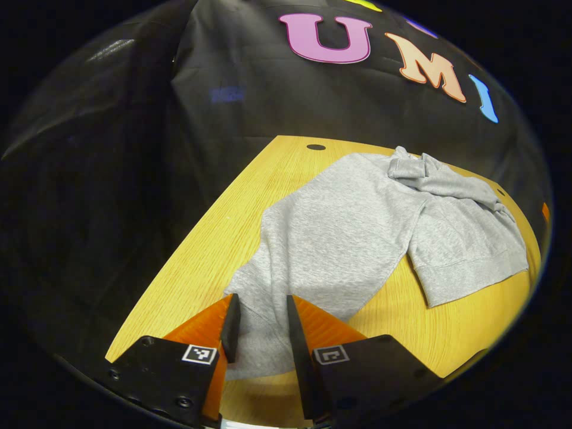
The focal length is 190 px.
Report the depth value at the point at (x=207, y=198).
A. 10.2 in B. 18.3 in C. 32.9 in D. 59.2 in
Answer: C
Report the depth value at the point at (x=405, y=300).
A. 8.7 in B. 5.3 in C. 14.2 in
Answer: B
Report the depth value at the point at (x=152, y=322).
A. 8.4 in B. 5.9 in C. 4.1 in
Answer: C
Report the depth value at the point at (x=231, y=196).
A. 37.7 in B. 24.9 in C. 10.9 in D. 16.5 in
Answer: C
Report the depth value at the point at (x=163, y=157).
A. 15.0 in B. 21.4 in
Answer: B
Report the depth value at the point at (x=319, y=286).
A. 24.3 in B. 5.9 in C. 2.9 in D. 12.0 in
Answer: B
